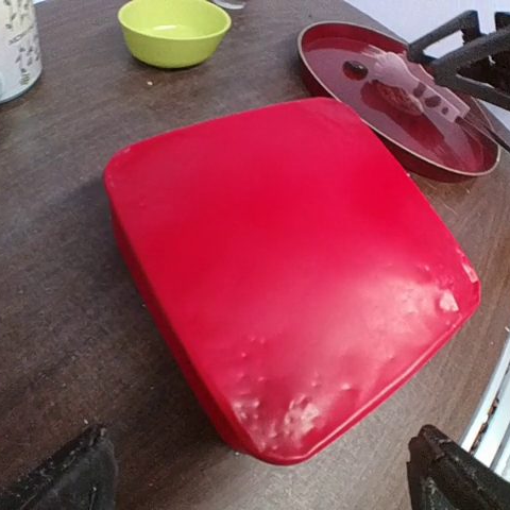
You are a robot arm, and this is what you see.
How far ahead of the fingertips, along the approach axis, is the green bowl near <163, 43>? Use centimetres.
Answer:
26.3
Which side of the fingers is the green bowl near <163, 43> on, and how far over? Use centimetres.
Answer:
left: 8.9
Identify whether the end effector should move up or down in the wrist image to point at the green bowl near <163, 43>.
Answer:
up
